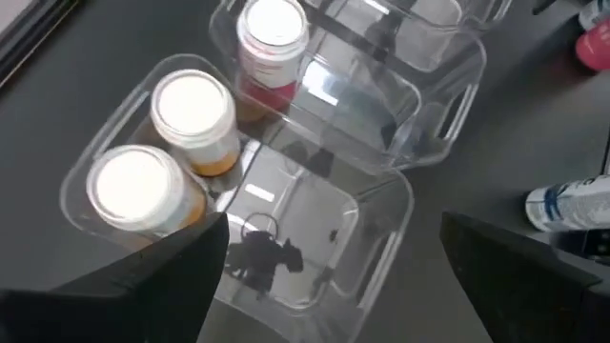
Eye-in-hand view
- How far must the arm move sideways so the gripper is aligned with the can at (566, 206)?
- 28.8 cm right, approximately.
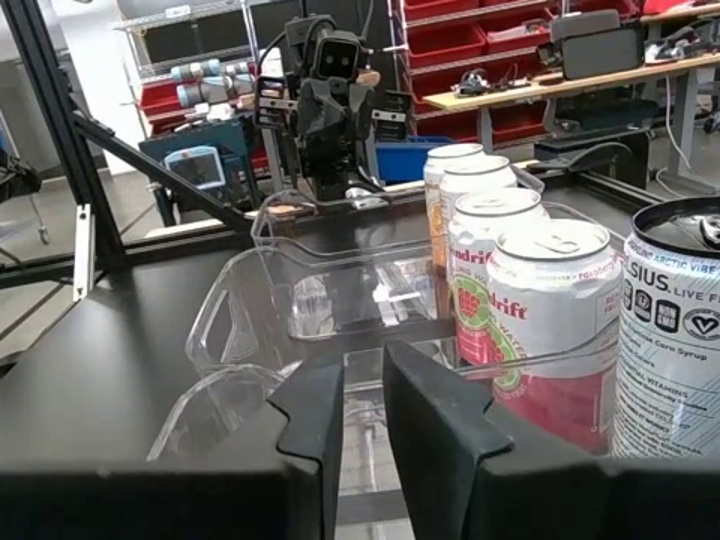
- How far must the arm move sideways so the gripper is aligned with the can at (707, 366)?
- 11.3 cm right, approximately.
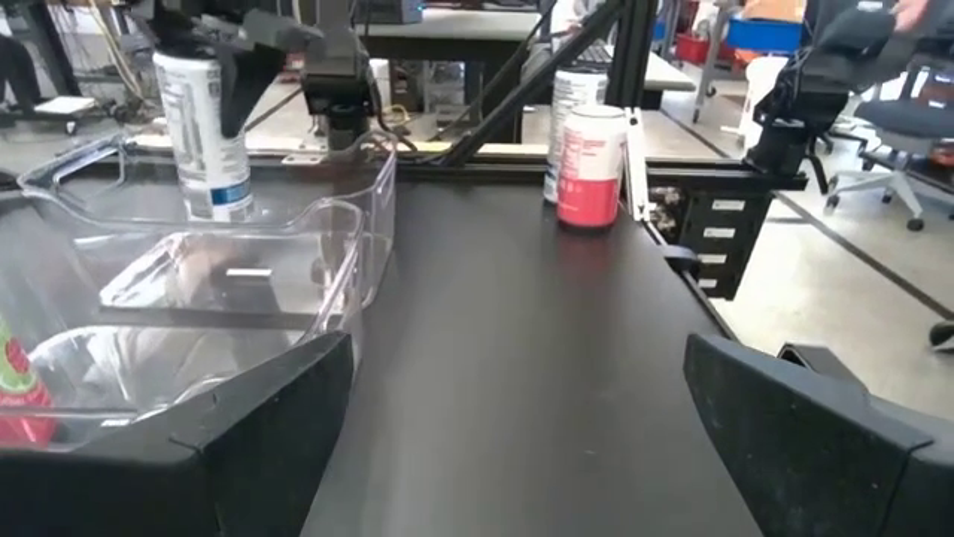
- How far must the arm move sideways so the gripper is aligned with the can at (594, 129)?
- 10.2 cm right, approximately.
